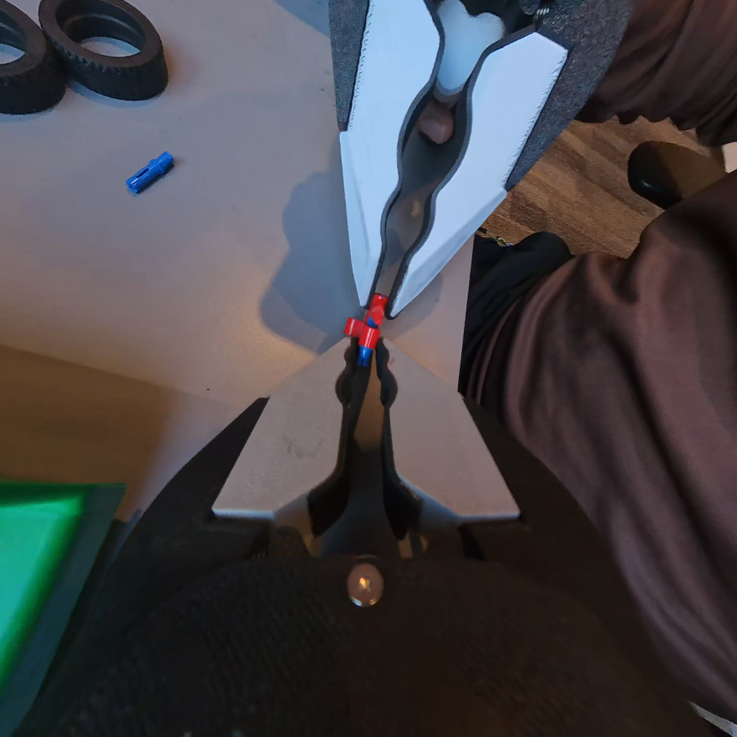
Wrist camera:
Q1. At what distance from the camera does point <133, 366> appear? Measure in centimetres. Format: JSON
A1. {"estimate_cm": 12.0}

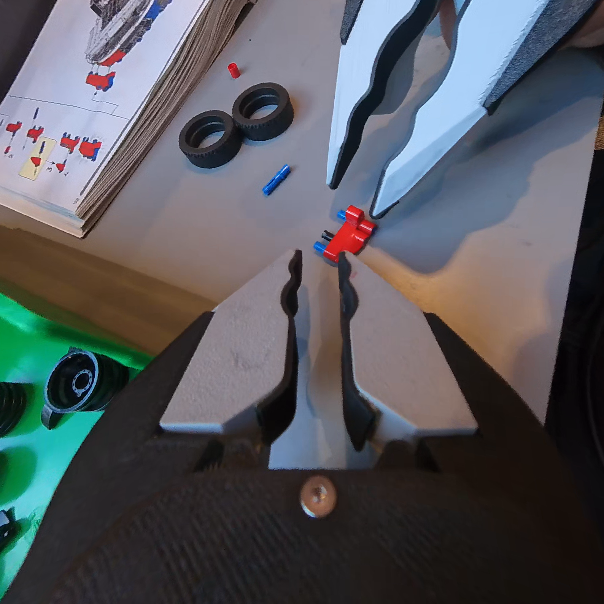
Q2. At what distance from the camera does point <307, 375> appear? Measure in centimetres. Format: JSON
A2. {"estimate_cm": 15.9}

